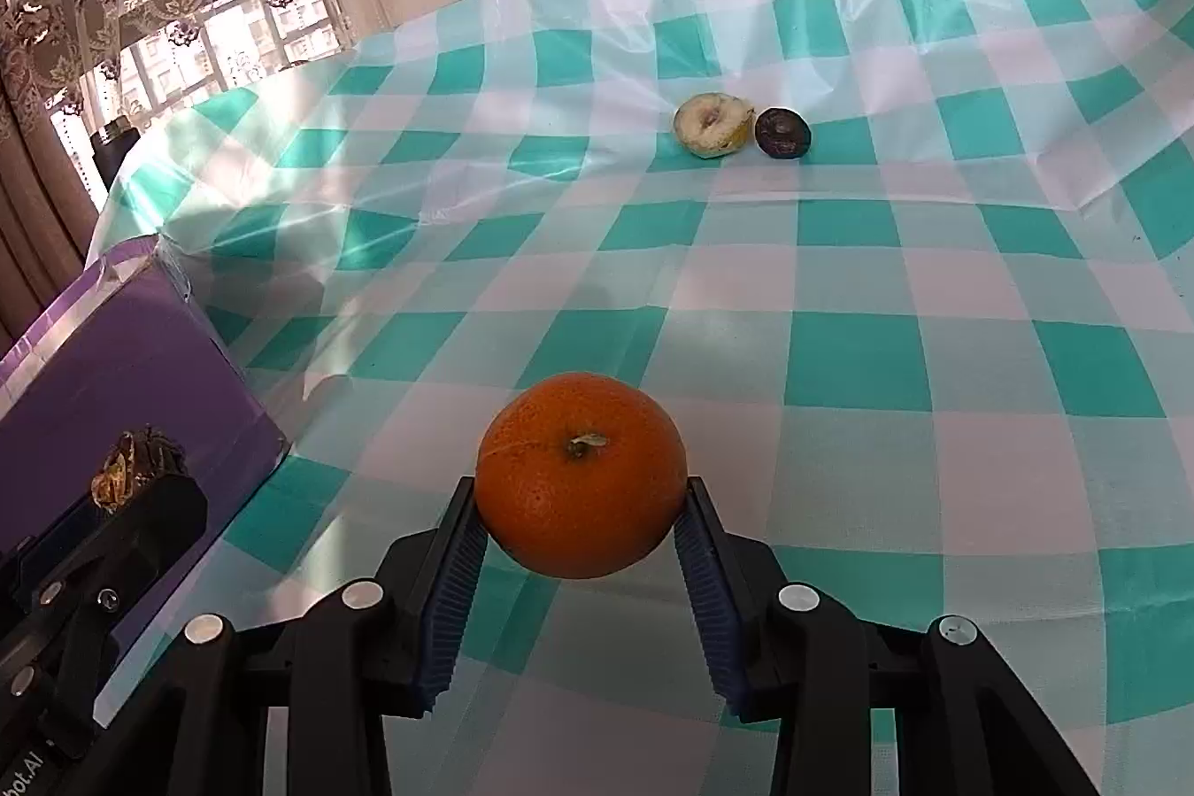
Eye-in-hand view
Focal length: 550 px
Is the orange at pixel <579, 476> narrow enough relative to a 2 cm gripper opening? True or false?
Answer: false
How does the orange at pixel <579, 476> compare with the dark fruit at pixel <781, 133> in distance from the camera? Answer closer or farther.
Answer: closer
In the picture, would the dark fruit at pixel <781, 133> be moved right or left to get to the orange at pixel <579, 476>?
Answer: left
